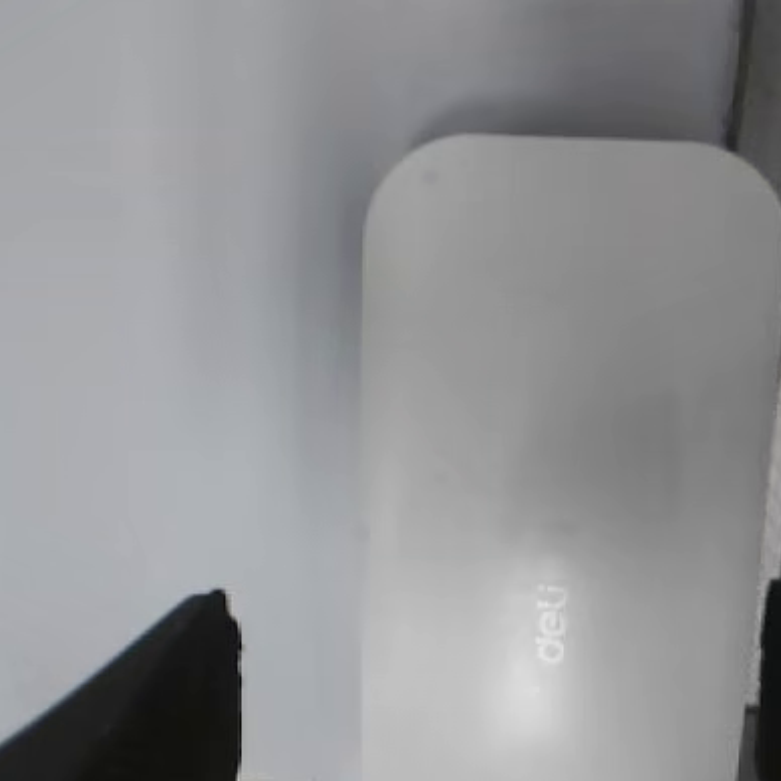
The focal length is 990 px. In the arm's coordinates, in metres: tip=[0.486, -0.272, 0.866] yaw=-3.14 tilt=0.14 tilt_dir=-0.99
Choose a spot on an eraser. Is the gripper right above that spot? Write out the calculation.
Eraser: pixel (558, 504)
Going straight down, the gripper lands at: (505, 548)
Error right in the image ≈ 0.008 m
Error up in the image ≈ 0.007 m
Image right, in the arm's axes = (cos(yaw), sin(yaw)) = (cos(-3.14), sin(-3.14)) = (-1.000, -0.002)
Image up, in the arm's axes = (-sin(yaw), cos(yaw)) = (0.002, -1.000)
Move = error right × image right + error up × image up = 0.008 × (-1.000, -0.002) + 0.007 × (0.002, -1.000) = (-0.008, -0.007) m
New position = tip + move = (0.486, -0.272) + (-0.008, -0.007) = (0.478, -0.279) m
Length of the move = √((-0.008)² + (-0.007)²) = 0.011 m
Lined up (within 0.02 m)? 0.011 < 0.02, so yes
